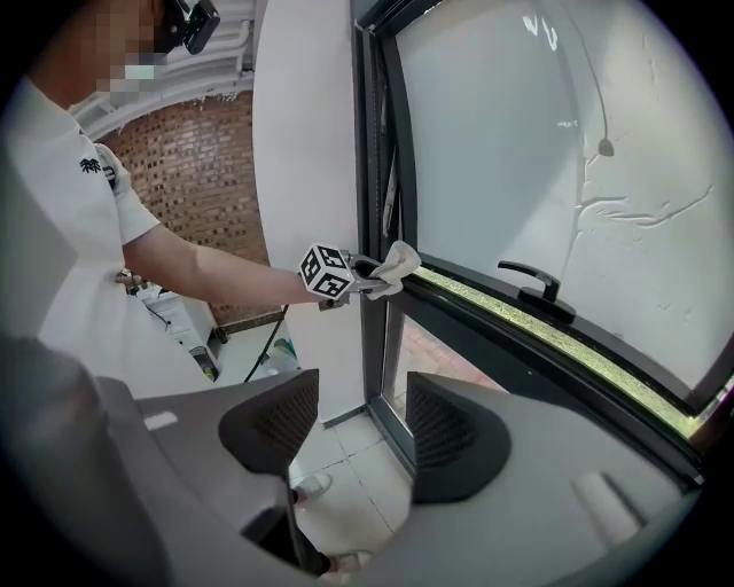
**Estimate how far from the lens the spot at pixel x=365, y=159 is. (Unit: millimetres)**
Close to 382 millimetres.

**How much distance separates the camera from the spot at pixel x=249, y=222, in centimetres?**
Approximately 130.5 centimetres.

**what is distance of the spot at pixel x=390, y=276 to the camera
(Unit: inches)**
14.5 inches.

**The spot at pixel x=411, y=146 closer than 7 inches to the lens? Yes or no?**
no

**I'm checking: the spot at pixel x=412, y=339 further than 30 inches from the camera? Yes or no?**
yes

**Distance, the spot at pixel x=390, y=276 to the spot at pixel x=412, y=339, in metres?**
About 1.373 metres apart.

